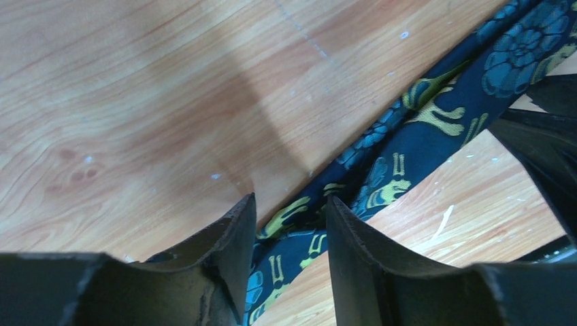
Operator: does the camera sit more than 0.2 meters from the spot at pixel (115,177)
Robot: No.
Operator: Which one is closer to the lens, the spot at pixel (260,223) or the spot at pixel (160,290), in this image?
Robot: spot at pixel (160,290)
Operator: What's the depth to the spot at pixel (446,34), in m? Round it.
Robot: 0.13
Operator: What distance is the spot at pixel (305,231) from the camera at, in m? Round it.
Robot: 0.16
